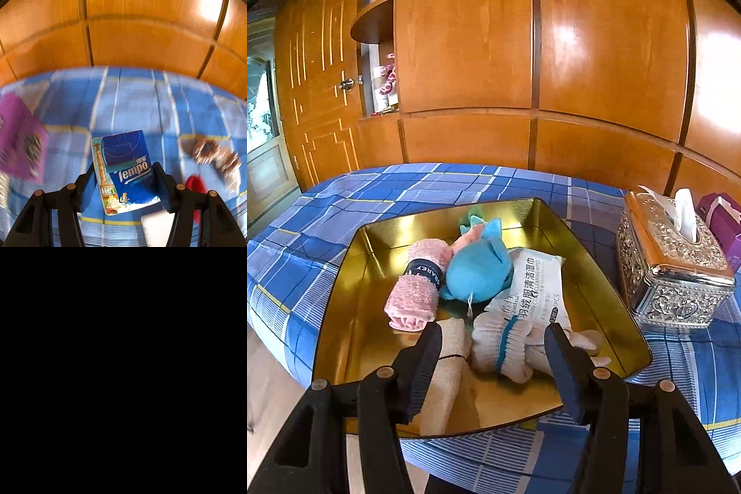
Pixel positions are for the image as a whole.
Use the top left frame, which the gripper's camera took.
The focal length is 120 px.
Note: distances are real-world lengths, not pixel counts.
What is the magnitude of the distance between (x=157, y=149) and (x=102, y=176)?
0.13 m

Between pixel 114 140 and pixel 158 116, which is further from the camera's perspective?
pixel 158 116

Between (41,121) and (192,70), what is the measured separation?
47.2 centimetres

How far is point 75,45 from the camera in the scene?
0.918 feet

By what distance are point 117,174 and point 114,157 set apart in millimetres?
15

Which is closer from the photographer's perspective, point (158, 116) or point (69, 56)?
point (158, 116)

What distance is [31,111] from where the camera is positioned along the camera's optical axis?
0.759 feet

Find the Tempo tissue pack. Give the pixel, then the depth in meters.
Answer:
(123, 170), 0.096 meters

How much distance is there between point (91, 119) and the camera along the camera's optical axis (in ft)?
0.73

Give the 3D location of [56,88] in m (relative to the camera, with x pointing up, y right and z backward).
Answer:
(0.099, -0.181, -0.274)

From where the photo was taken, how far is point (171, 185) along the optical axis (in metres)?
0.07

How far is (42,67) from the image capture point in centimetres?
32.9

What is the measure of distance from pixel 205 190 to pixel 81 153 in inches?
8.32

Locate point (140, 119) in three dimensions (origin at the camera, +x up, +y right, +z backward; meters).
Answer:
(0.007, 0.033, -0.227)

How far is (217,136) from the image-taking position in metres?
0.21

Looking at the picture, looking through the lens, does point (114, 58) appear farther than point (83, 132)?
Yes

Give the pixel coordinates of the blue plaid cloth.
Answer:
[137, 106]

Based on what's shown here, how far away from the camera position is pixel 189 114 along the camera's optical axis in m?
0.24

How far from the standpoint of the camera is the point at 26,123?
5.33 inches
